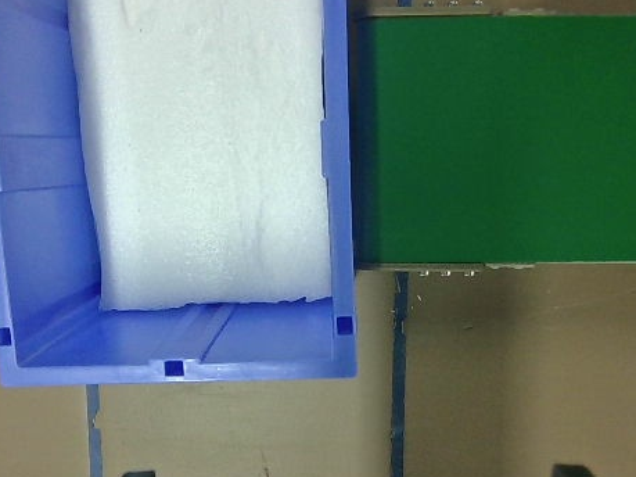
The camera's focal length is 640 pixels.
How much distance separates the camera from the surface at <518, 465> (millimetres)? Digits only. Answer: 498
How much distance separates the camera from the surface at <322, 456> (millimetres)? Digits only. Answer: 500
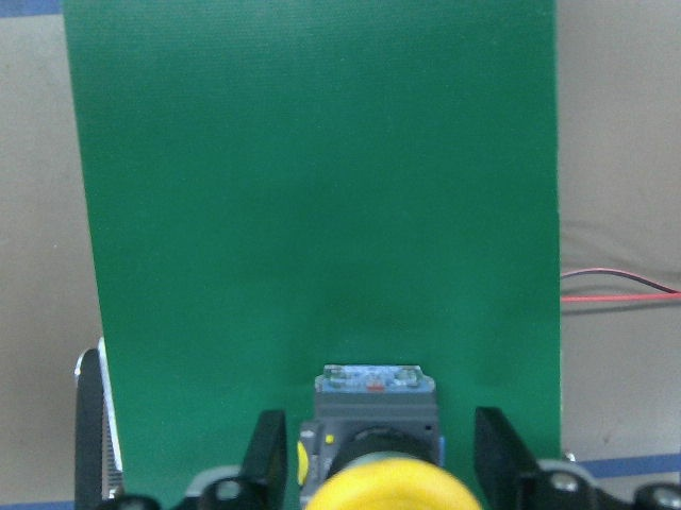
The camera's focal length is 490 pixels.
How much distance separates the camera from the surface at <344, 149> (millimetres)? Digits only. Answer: 156
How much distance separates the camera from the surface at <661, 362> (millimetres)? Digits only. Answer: 241
